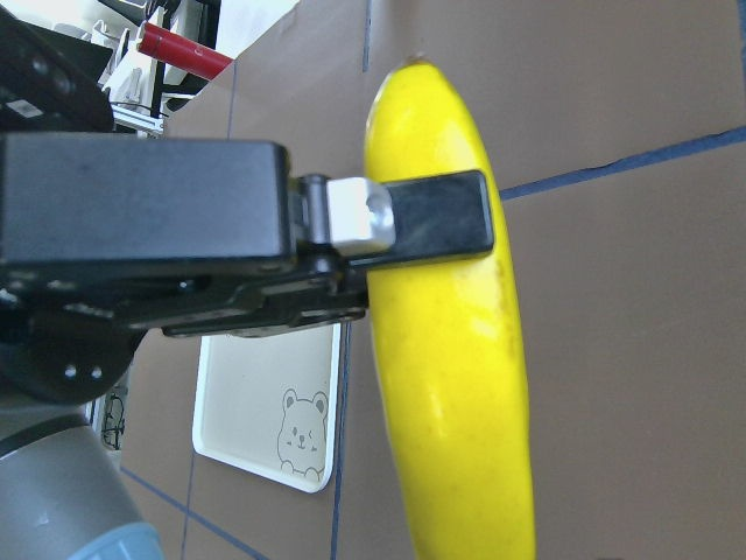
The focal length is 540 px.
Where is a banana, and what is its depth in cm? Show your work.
Position in the image: (447, 321)
Edges: (372, 320), (517, 304)
Apparent span = sqrt((517 - 372)^2 + (320 - 304)^2) = 146 px
Real span: about 3.3 cm
Distance = focal length * real span / apparent span = 540 * 3.3 / 146 = 12.2 cm
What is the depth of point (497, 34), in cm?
50.4
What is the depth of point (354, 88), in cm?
67.8
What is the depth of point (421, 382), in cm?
11.8
